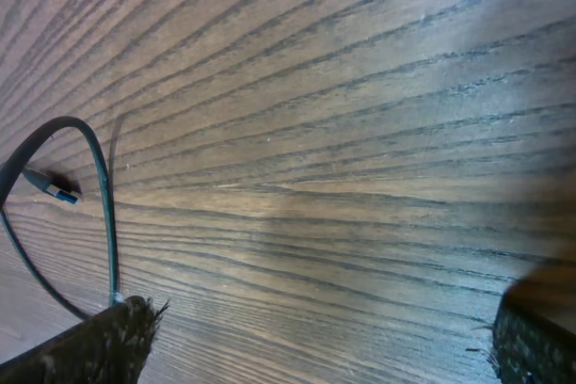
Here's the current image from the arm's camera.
To center on the blue-tipped plug near (x=40, y=180), the arm must translate left.
Looking down the gripper's axis, the fingertips are behind the blue-tipped plug near (x=40, y=180) by 12.1 cm.
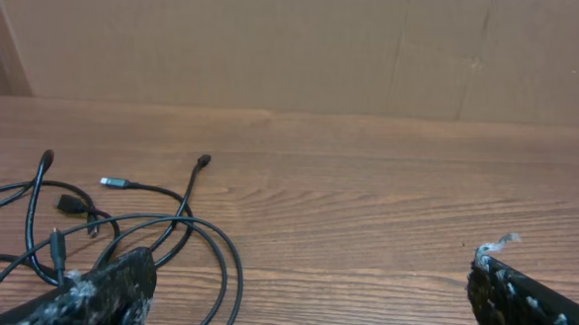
To center on the small plug near (x=117, y=183), the arm must translate left.
Looking down the gripper's axis, the fingertips are behind the small plug near (x=117, y=183) by 25.3 cm.
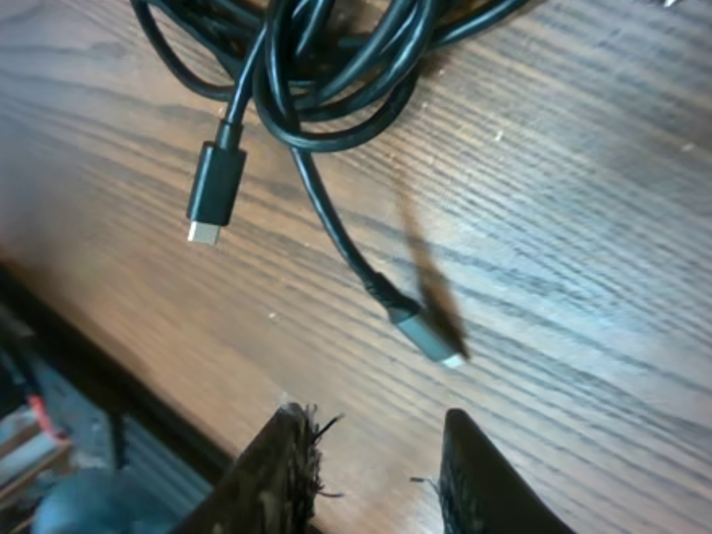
To center on the black USB plug near (x=220, y=161), the arm must translate left.
Looking down the gripper's axis, the fingertips are behind the black USB plug near (x=220, y=161) by 5.7 cm.
